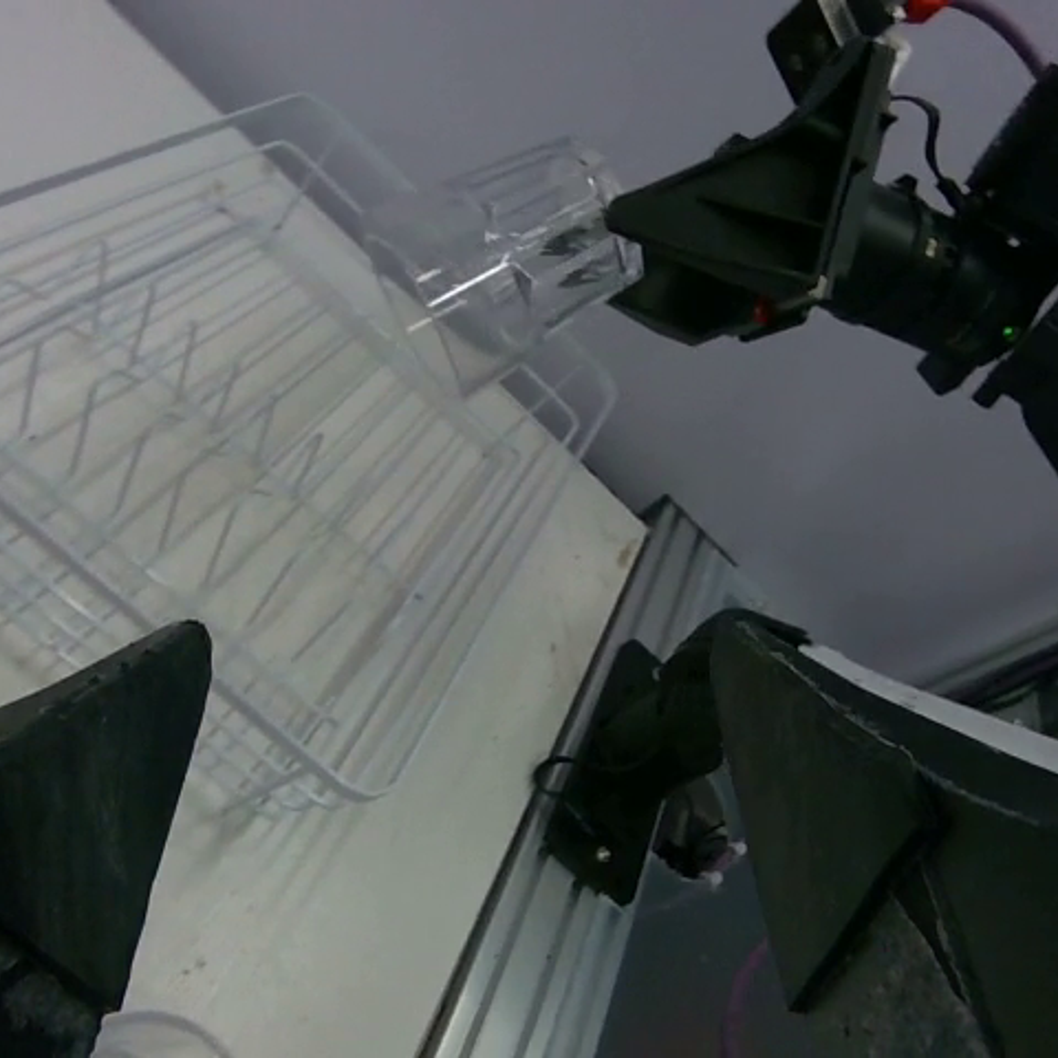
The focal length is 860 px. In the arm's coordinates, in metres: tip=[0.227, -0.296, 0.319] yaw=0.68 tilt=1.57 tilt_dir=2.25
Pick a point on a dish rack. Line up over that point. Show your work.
Dish rack: at (120, 391)
Spot straight below the gripper: (30, 1026)
Gap right in the picture ≈ -0.065 m, after correcting for the viewing angle (in raw pixels, the point is right of the landing spot)
Gap up in the picture ≈ 0.327 m
Picture right, in the arm's axes = (cos(yaw), sin(yaw)) = (cos(0.68), sin(0.68)) = (0.778, 0.629)
Picture up, in the arm's axes = (-sin(yaw), cos(yaw)) = (-0.629, 0.778)
Move = gap right × picture right + gap up × picture up = -0.065 × (0.778, 0.629) + 0.327 × (-0.629, 0.778) = (-0.256, 0.214) m
Target = tip + move = (0.227, -0.296) + (-0.256, 0.214) = (-0.029, -0.082) m
Distance to move = √((-0.256)² + 0.214²) = 0.334 m
Lined up to begin with (within 0.02 m)? 0.334 ≥ 0.02, so no
